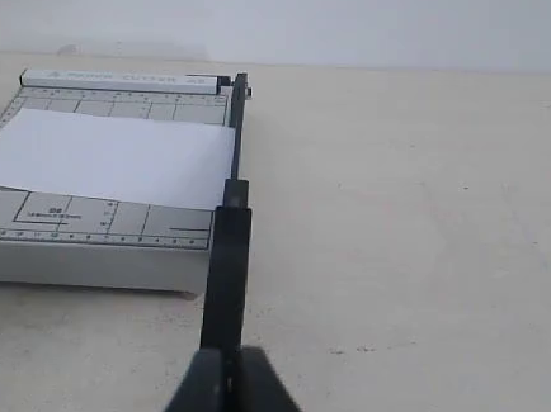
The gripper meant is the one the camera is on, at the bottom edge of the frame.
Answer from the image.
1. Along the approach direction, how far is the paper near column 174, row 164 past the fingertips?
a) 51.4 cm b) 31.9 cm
b
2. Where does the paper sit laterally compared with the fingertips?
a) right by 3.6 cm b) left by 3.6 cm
b
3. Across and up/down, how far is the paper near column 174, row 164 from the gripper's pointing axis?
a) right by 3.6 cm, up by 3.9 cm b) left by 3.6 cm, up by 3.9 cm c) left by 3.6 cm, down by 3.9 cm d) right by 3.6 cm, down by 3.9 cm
c
